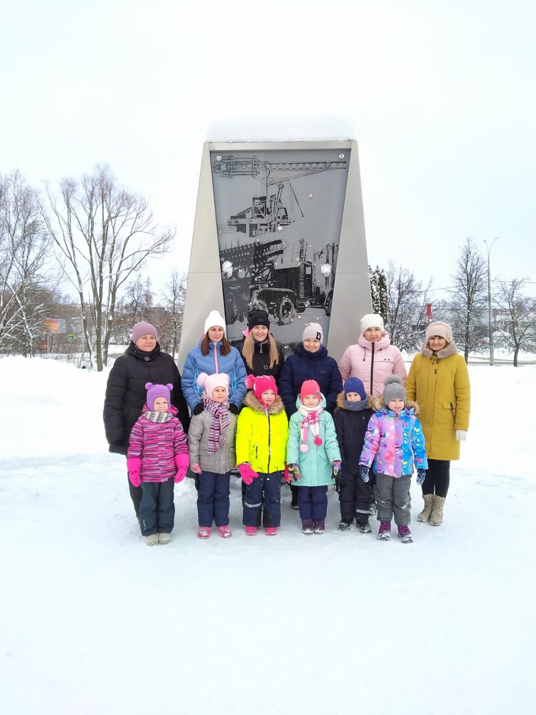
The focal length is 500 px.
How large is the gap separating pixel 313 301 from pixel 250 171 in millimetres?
1531

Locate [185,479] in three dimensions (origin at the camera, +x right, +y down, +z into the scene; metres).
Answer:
(-0.89, 1.32, 5.43)

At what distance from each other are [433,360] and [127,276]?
73.9 ft

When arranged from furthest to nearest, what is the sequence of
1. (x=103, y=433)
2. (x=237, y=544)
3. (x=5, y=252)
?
(x=5, y=252) > (x=103, y=433) > (x=237, y=544)

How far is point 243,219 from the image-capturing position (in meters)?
5.31

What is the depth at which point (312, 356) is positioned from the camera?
15.0ft

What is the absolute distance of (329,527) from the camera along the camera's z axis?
4.27 metres

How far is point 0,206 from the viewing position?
901 inches

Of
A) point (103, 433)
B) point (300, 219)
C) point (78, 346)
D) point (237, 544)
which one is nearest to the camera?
point (237, 544)

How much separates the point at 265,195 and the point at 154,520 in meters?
3.40

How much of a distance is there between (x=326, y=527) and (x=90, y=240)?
22867mm

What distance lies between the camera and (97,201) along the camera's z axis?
78.1 ft

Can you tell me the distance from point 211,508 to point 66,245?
22.4 m

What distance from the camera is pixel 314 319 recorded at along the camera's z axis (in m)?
5.30

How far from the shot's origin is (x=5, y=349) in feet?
81.4

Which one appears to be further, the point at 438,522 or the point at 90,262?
the point at 90,262

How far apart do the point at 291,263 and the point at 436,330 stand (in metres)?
1.70

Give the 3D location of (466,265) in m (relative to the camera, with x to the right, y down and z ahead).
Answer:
(12.77, -5.94, 32.06)

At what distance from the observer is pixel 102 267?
81.3 feet

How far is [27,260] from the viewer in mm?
24125

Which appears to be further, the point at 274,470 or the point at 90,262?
the point at 90,262

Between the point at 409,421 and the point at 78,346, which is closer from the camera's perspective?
the point at 409,421

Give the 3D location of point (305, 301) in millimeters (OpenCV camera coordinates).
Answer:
(399, -592, 5309)
